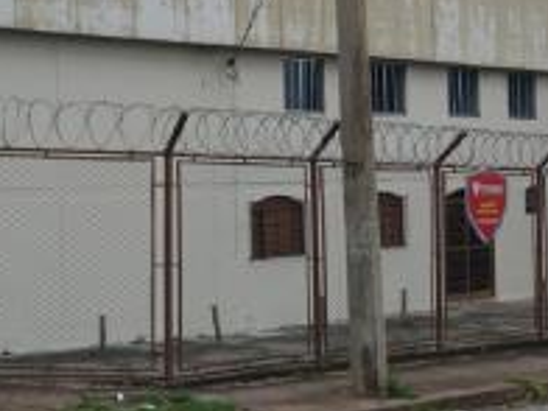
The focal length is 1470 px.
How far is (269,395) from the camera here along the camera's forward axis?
13.5 meters

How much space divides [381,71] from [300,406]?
13072 mm

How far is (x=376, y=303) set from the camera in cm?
1350

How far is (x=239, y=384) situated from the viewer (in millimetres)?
14045

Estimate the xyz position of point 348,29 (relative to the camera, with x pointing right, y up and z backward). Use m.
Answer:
(0.66, 1.59, -13.44)

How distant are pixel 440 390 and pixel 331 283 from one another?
31.3ft

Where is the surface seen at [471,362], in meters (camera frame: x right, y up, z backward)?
(2.15, -1.72, -16.61)

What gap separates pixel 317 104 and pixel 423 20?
306 cm

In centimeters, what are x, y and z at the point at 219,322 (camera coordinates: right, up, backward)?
(-80, -171, -2152)

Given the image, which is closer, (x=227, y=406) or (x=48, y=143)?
(x=227, y=406)

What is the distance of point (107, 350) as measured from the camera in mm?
18958

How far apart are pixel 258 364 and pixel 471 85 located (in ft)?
45.4

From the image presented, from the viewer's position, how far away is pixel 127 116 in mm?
20347

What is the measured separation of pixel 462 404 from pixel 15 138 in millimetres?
7724

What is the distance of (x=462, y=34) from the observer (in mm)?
26542

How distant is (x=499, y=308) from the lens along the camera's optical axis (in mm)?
25861

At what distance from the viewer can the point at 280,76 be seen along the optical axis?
22.9m

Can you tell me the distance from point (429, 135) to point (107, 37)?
7.48 m

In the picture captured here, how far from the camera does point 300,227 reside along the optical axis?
23238 millimetres
